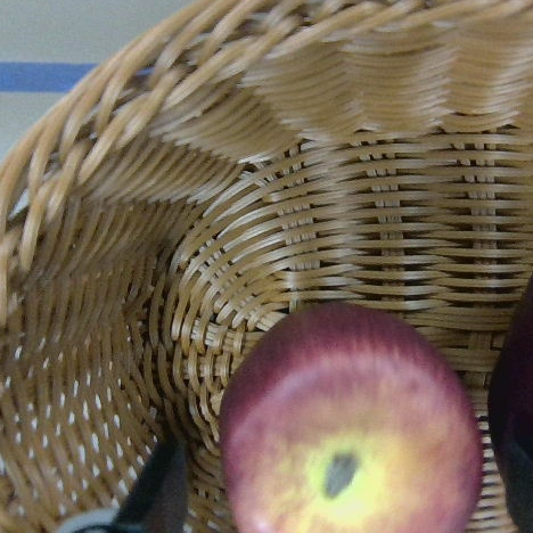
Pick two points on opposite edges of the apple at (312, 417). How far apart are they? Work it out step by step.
Actual size ≈ 6.6 cm
Endpoints: (220, 417), (475, 417)
Size in the image = 475 - 220 = 255 px
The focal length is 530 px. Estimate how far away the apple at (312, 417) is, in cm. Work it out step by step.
Depth = focal length × actual size / size in the image = 530 × 6.6 / 255 = 13.7 cm
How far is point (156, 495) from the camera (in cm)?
11.9
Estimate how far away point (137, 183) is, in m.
0.141
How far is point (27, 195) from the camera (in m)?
0.120
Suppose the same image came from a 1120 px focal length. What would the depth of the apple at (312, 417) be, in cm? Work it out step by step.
Depth = focal length × actual size / size in the image = 1120 × 6.6 / 255 = 29.0 cm
